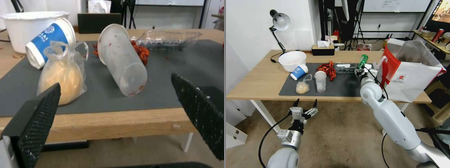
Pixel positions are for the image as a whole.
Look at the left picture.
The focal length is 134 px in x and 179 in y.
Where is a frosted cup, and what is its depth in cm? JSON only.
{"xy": [123, 59], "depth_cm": 25.4}
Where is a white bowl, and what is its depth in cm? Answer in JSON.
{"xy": [27, 28], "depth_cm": 39.7}
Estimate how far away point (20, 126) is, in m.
0.072
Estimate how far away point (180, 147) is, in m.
1.154
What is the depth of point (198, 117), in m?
0.086
